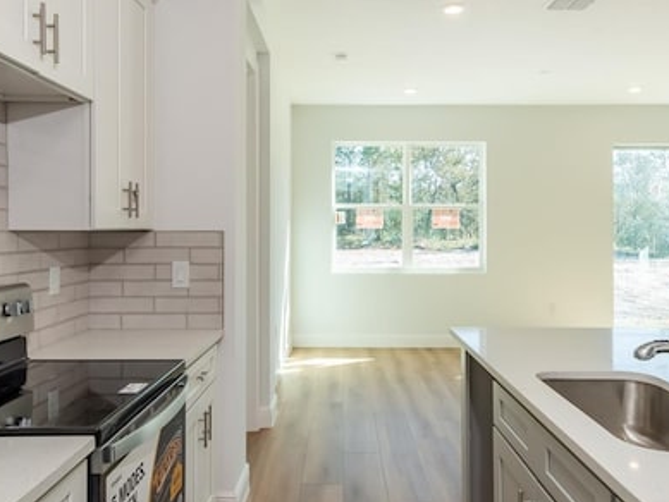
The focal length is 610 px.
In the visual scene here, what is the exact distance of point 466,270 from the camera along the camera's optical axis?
6.83m

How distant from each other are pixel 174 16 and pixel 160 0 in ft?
0.30

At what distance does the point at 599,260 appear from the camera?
22.2ft

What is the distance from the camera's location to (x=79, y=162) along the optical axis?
6.73ft

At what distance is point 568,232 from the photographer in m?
6.74

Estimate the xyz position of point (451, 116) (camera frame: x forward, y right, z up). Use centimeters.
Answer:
(672, 131, 152)

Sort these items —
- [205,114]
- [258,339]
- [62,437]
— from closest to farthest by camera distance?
[62,437]
[205,114]
[258,339]

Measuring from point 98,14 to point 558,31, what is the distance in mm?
3230

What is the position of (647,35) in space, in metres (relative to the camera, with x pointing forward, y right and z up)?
(4.18, 2.20, 1.52)

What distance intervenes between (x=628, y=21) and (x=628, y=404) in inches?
118

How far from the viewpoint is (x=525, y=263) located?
676 centimetres

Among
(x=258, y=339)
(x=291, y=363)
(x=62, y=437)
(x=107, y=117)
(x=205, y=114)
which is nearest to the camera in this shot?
(x=62, y=437)

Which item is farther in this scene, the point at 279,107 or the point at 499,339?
the point at 279,107

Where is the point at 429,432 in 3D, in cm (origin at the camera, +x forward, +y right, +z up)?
(401, 61, -117)

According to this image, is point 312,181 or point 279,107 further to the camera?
point 312,181

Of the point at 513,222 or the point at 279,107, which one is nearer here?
the point at 279,107

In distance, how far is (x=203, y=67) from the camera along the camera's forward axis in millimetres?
2675

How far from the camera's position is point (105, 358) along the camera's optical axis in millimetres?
2109

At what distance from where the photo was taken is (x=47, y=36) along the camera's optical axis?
5.36 feet

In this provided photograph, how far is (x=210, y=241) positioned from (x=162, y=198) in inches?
11.5

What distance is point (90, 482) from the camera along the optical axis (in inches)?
53.0

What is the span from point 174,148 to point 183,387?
3.79 ft

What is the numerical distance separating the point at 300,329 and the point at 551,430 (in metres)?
5.45
